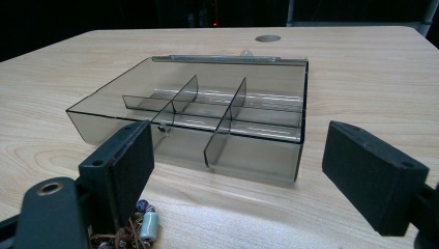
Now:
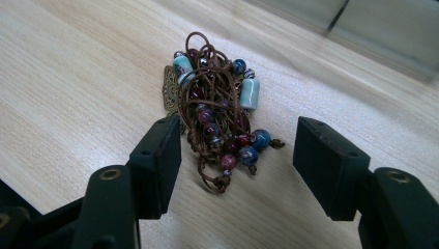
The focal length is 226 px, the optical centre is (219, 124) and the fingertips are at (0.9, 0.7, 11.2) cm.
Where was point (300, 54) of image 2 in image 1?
[195, 188]
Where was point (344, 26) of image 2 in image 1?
[221, 163]
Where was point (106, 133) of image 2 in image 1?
out of view
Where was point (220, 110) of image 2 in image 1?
[120, 244]
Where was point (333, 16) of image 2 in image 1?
[213, 158]
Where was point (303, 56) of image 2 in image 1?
[197, 189]
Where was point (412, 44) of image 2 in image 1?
[270, 164]
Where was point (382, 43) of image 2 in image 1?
[251, 168]
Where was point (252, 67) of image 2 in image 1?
[154, 204]
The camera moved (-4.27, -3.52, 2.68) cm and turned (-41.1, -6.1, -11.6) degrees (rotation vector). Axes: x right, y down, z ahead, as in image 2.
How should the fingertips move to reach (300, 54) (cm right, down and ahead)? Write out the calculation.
Same point in image 1: (195, 188)
Lens distortion: small
Without the rotation = (195, 188) rotated by (41.1, 6.1, 11.6) degrees = (224, 14)
Disparity in x = 224 - 300 = -76 px
Pixels from centre = 224 - 219 = 5 px
Depth = (focal length × move right - pixels from centre × move ahead) / disparity = (226 × (-4.27) - 5 × 2.68) / (-76) = (-965.02 - 13.4) / (-76) = -978.42 / (-76) = 12.9 cm
Right of the camera = (x - centre x) × depth / focal length = (300 - 219) × 12.9 / 226 = 4.6 cm
Down from the camera = (y - centre y) × depth / focal length = (54 - 124) × 12.9 / 226 = -4.0 cm
From the fingertips = (right, down, depth) - fingertips = (4.6, -4.0, 12.9) - (0.9, 0.7, 11.2) = (3.7, -4.7, 1.7) cm
Between the fingers? no
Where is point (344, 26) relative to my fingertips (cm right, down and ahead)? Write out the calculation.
Same point in image 1: (221, 163)
Lens distortion: small
Without the rotation = (221, 163) rotated by (41.1, 6.1, 11.6) degrees = (258, -10)
Disparity in x = 258 - 344 = -86 px
Pixels from centre = 258 - 219 = 39 px
Depth = (focal length × move right - pixels from centre × move ahead) / disparity = (226 × (-4.27) - 39 × 2.68) / (-86) = (-965.02 - 104.52) / (-86) = -1069.54 / (-86) = 12.4 cm
Right of the camera = (x - centre x) × depth / focal length = (344 - 219) × 12.4 / 226 = 6.9 cm
Down from the camera = (y - centre y) × depth / focal length = (26 - 124) × 12.4 / 226 = -5.4 cm
From the fingertips = (right, down, depth) - fingertips = (6.9, -5.4, 12.4) - (0.9, 0.7, 11.2) = (6.0, -6.1, 1.2) cm
Between the fingers? no
